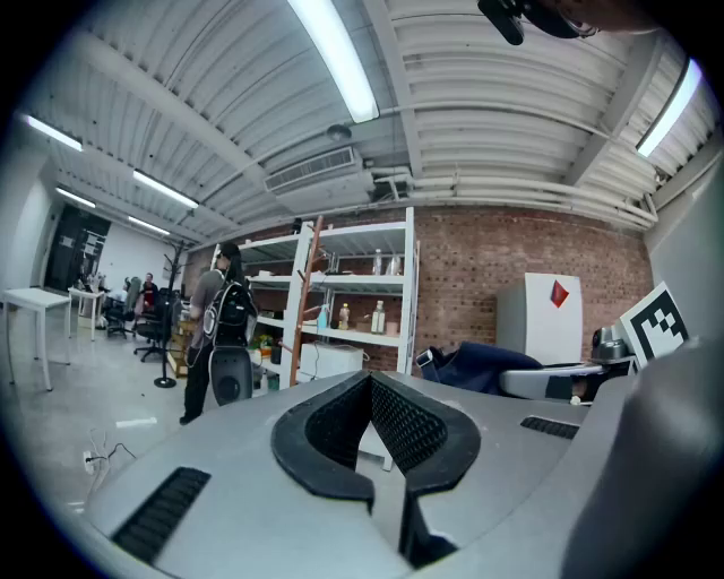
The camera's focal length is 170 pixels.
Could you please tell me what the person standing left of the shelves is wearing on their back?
A black backpack.
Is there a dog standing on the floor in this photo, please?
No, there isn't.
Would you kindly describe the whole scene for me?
This is a wide fisheye view of a bright indoor workspace, with a gripper's jaws in the foreground. White shelves holding bottles stand near a brick wall, and a person is standing beside them. Tables, office chairs and other people can be seen farther back on the left, under a white ceiling with long lights.
How far from the point seen at <488, 369> is the spot at <267, 337> in feet?
About 7.0 feet.
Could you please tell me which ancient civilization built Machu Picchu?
Machu Picchu was built by the Inca civilization in the 15th century.
